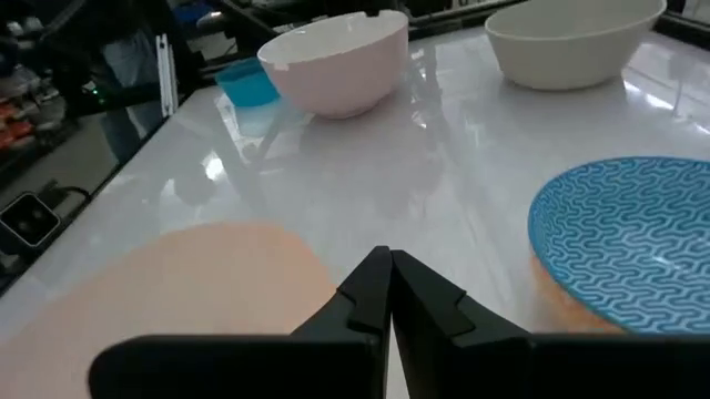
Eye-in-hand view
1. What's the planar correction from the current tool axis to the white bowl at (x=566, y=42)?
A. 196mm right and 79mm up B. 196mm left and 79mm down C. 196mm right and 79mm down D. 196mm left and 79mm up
A
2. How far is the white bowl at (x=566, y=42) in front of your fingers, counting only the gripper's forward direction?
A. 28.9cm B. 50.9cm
A
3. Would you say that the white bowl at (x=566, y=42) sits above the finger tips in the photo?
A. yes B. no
A
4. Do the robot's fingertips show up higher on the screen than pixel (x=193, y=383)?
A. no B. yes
B
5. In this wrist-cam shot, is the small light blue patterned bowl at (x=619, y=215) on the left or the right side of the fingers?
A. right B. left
A
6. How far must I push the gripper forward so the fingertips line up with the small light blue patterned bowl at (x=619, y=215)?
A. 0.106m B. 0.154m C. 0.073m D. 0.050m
A
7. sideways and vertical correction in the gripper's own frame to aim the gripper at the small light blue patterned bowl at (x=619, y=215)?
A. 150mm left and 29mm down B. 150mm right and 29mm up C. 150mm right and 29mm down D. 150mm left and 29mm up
C
